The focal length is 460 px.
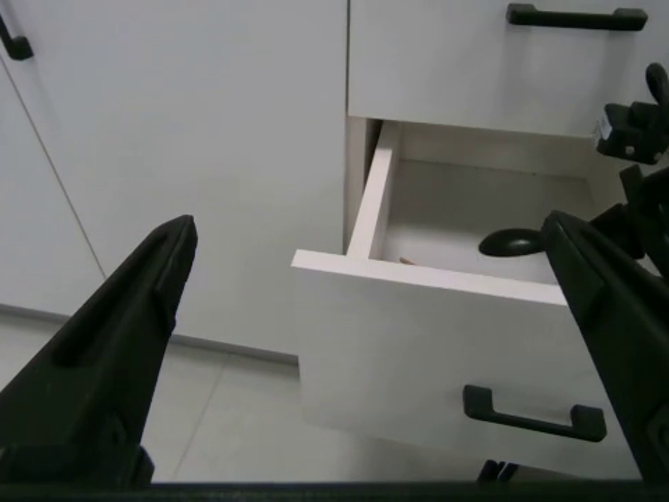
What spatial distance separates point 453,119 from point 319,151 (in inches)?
5.51

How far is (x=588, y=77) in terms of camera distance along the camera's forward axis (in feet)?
1.292

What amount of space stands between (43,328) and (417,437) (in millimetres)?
767

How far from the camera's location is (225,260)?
608 millimetres

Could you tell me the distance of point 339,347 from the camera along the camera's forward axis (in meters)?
0.330

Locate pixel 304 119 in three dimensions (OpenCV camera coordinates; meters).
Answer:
(-0.031, -0.134, 0.466)

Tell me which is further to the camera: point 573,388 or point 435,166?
point 435,166

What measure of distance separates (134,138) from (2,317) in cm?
58.8

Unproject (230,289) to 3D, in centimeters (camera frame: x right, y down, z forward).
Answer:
(-14.6, 5.5, 64.1)

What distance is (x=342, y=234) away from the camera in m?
0.549

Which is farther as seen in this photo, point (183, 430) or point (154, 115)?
point (183, 430)

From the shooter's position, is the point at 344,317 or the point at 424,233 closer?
the point at 344,317

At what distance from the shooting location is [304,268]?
0.280 meters

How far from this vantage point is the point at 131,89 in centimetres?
47.9

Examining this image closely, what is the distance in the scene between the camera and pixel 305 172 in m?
0.504

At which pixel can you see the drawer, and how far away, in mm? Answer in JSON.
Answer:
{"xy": [455, 301], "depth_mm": 273}

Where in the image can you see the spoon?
(508,243)

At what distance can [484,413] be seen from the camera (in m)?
0.328

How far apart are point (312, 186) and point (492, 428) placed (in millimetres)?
303
